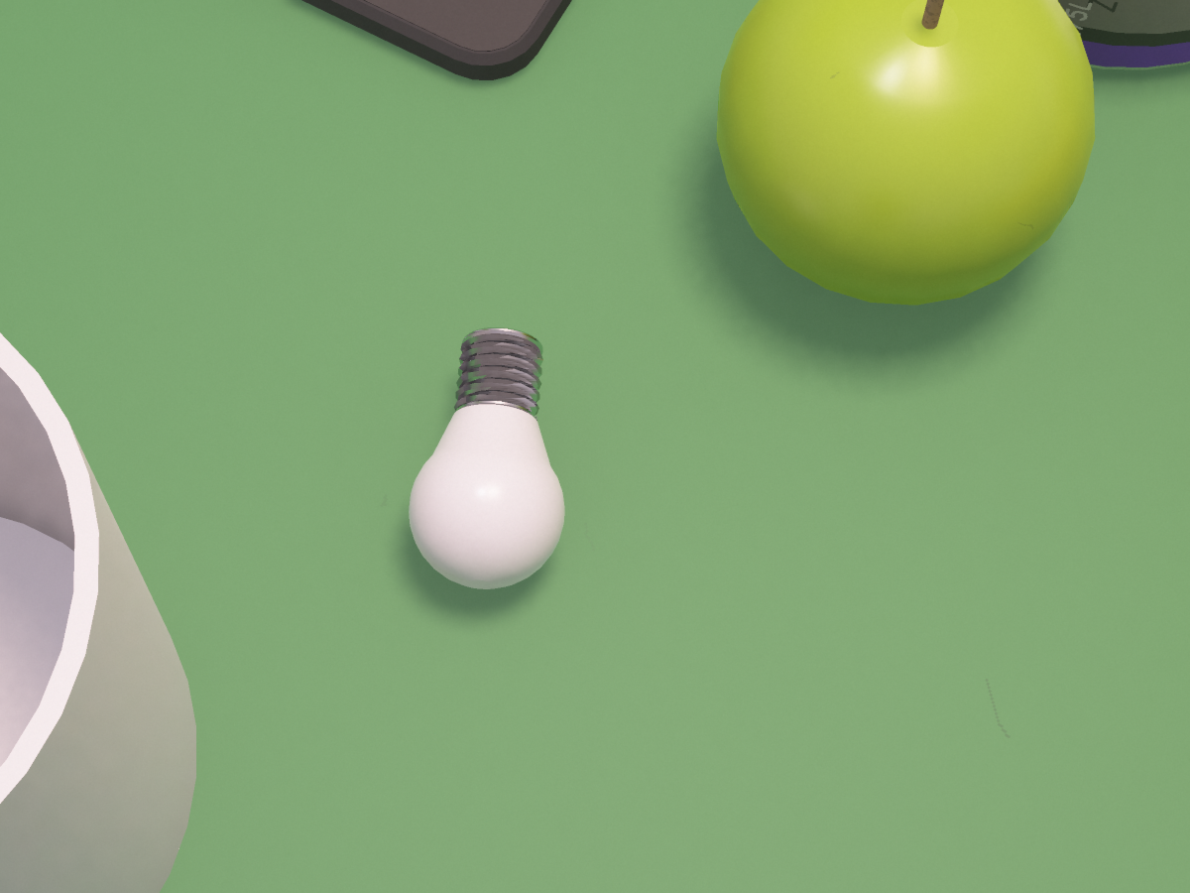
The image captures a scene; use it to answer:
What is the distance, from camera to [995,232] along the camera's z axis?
14.62 inches

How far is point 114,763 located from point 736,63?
0.15 metres

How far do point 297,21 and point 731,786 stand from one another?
160 mm

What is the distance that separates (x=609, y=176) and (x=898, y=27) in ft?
0.23

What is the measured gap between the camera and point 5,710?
1.229 ft

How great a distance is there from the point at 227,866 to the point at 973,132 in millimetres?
162

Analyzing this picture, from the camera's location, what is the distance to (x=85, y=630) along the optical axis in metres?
0.29

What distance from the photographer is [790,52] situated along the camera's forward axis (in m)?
0.37

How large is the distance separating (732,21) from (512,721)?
137mm

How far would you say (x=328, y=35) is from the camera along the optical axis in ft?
1.41

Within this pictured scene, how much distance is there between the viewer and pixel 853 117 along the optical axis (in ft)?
1.19

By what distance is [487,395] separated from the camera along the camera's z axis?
0.38 m

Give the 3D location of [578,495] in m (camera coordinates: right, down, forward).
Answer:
(-0.003, 0.008, 0.395)

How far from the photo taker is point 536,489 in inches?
14.62

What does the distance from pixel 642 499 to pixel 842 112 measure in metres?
0.07

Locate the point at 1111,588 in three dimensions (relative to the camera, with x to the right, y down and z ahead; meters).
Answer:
(0.085, 0.023, 0.390)

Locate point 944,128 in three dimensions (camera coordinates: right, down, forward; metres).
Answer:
(0.053, -0.049, 0.362)

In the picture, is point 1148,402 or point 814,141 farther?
point 1148,402

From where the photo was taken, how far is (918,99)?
1.186 feet

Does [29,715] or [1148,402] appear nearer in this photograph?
[29,715]

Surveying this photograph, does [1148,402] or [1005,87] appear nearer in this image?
[1005,87]
